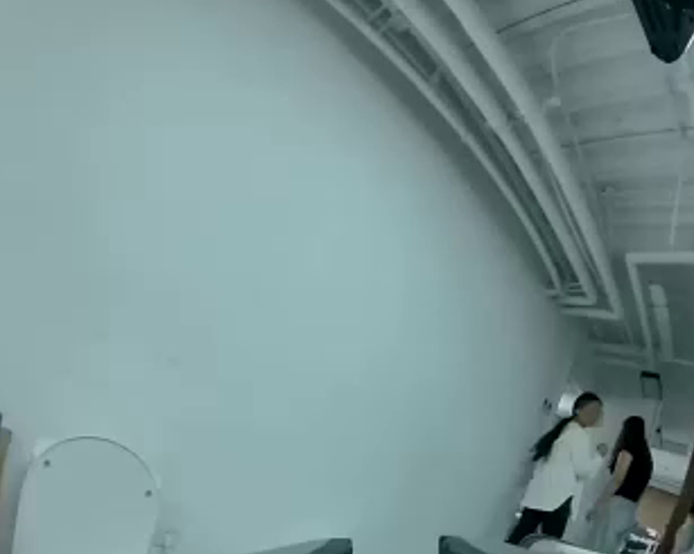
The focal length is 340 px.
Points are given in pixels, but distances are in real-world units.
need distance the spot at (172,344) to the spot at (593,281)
That's roughly 264 centimetres.
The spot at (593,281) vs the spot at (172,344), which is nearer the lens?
The spot at (172,344) sits closer.
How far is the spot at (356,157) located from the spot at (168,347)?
107 centimetres or so.
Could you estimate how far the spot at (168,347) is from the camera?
About 107 centimetres from the camera.
